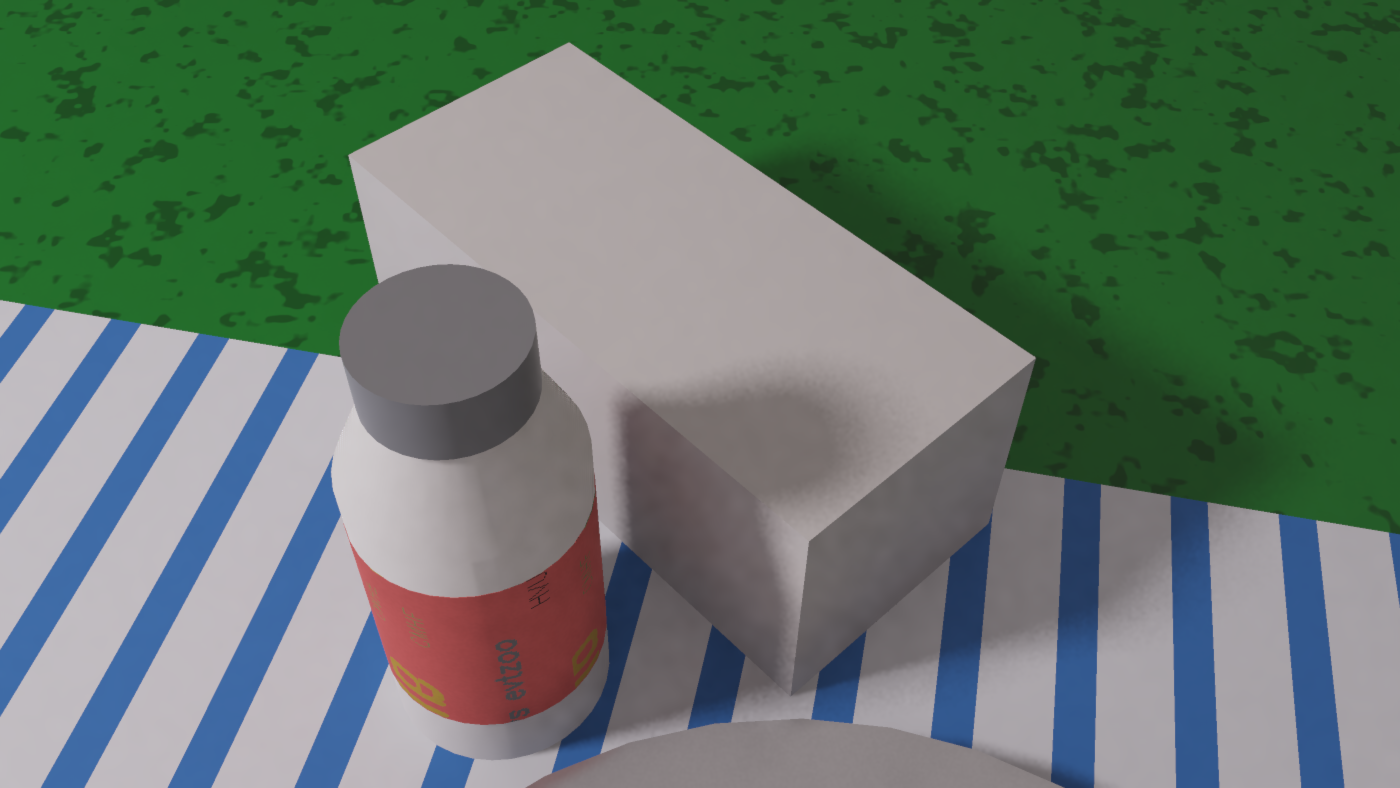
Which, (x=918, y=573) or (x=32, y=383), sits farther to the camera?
(x=32, y=383)

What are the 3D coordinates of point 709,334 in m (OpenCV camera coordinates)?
(0.002, -0.012, 0.271)

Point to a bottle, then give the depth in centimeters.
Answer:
(472, 513), 21.5 centimeters

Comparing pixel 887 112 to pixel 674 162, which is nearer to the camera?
pixel 674 162

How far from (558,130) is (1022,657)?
156 millimetres

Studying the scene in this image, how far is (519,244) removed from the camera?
0.288m

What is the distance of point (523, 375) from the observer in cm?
20.7

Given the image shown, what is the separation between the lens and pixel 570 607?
0.244 metres

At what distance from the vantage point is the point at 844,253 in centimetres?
28.6

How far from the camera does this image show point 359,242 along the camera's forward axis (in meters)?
0.370

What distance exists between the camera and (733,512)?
0.835 ft

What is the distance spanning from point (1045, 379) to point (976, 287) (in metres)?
0.035

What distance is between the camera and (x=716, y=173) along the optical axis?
0.303 m

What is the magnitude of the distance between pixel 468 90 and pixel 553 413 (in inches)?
8.64

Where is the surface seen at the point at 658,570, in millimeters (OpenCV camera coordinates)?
(-9, 39, 298)

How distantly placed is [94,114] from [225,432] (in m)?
0.140

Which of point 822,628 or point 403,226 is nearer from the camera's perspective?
point 822,628

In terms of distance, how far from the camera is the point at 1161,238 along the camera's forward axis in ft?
1.225
